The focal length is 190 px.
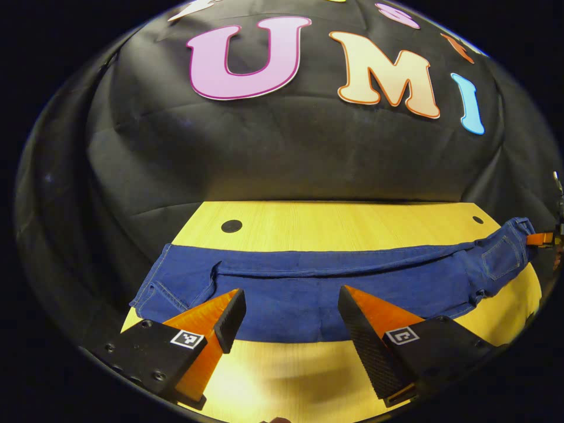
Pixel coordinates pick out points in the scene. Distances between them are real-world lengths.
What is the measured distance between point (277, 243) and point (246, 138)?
291 millimetres

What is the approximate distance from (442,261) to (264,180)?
487 mm

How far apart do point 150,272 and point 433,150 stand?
78.9 cm

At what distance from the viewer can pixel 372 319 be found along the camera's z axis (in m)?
0.08

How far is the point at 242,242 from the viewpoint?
386mm

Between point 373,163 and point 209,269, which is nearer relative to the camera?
point 209,269

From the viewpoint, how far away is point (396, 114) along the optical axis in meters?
0.34

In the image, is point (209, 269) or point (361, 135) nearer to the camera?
point (209, 269)

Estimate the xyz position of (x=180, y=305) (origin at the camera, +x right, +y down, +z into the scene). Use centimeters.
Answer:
(-16.4, 16.8, 23.0)

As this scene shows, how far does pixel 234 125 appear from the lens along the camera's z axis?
39.5 cm

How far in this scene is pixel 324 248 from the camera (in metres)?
0.36

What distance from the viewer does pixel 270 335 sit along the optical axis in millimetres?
199

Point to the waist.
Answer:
[503,252]

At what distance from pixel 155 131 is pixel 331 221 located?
56.4 centimetres

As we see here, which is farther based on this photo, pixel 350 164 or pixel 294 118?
pixel 350 164

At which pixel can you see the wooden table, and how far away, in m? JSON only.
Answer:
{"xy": [337, 220], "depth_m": 0.444}

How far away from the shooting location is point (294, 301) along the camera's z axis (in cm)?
25.1

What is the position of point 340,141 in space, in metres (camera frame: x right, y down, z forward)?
(0.139, -0.191, 0.404)

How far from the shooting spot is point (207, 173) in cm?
48.5
